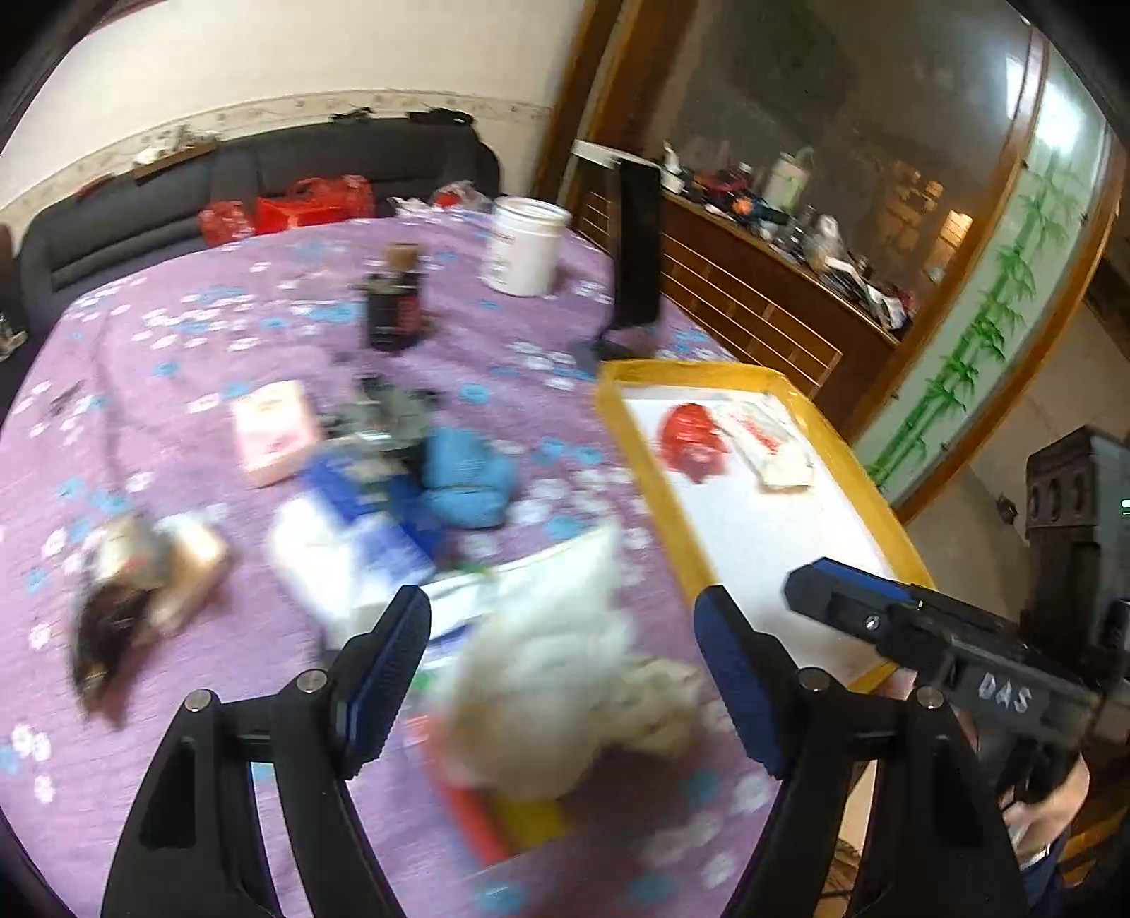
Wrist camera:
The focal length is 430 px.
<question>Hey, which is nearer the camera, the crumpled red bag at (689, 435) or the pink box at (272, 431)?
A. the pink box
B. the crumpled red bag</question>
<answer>A.</answer>
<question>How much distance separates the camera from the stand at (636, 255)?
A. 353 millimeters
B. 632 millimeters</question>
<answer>A.</answer>
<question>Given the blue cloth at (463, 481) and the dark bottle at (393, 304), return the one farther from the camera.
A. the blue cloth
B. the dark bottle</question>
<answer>B.</answer>
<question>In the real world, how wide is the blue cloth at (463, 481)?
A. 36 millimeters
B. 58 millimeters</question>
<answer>B.</answer>
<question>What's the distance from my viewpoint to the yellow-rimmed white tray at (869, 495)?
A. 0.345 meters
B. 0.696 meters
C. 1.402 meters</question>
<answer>A.</answer>
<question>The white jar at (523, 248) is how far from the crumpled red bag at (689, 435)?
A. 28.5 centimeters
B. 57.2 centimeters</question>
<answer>A.</answer>
